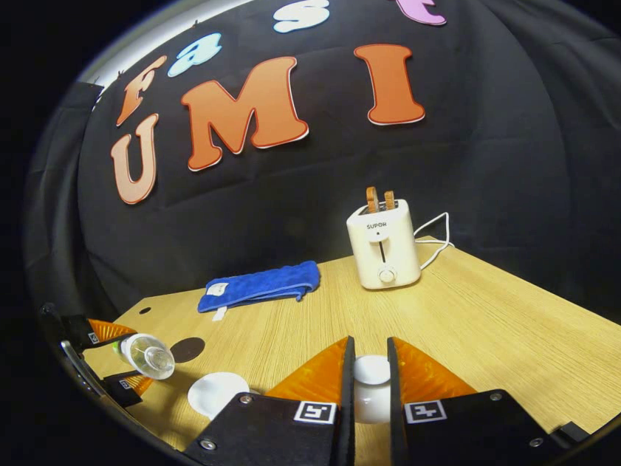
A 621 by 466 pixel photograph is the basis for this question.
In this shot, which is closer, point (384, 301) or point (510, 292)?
point (510, 292)

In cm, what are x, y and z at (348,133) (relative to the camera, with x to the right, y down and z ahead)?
(9.1, -30.6, 58.4)

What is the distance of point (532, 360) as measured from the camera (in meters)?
0.127

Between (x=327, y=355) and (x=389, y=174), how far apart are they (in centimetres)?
59.5

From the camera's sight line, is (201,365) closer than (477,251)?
Yes

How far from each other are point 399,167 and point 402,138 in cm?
9.6

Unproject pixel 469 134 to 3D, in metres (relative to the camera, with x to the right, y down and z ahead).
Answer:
(0.454, -0.349, 0.533)

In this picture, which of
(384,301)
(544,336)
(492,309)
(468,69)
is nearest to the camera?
(544,336)

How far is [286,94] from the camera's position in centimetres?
56.0

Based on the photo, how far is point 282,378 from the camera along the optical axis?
0.849ft

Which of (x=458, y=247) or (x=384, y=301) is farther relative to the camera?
(x=458, y=247)

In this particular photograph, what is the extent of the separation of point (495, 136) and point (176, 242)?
1049 mm

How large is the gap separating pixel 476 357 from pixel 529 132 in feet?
2.073

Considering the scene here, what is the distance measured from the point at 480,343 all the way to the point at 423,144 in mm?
590

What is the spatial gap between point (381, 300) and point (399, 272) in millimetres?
70

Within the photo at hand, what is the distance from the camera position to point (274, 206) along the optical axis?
0.662m

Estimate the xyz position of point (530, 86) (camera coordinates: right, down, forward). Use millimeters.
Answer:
(541, -471, 296)

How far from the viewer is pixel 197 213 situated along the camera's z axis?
684 millimetres

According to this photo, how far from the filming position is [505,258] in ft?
1.704

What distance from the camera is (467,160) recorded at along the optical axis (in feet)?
1.846

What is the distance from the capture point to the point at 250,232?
2.269 ft

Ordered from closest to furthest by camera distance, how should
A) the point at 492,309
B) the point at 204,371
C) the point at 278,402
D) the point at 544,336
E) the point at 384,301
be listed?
the point at 278,402
the point at 544,336
the point at 492,309
the point at 204,371
the point at 384,301

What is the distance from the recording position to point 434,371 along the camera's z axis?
86 mm
